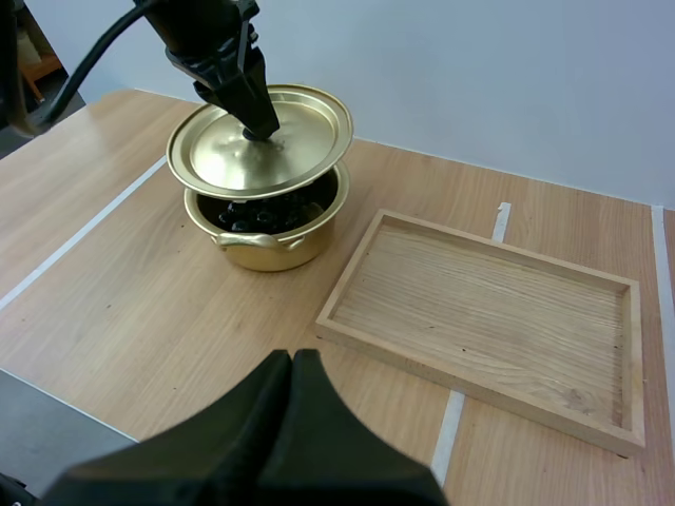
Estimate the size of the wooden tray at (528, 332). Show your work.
True size ≈ 25.8 cm
Edge pixels: (352, 260), (641, 373)
Size in the image = √((641 - 352)² + (373 - 260)²) = 310 px
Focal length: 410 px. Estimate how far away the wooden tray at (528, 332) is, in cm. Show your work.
Distance from the camera = focal length × true size / size in the image = 410 × 25.8 / 310 = 34.1 cm
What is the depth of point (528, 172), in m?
0.513
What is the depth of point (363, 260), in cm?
42.2
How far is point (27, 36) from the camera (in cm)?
210.4
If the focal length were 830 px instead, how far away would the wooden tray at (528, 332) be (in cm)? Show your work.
Distance from the camera = focal length × true size / size in the image = 830 × 25.8 / 310 = 69.1 cm
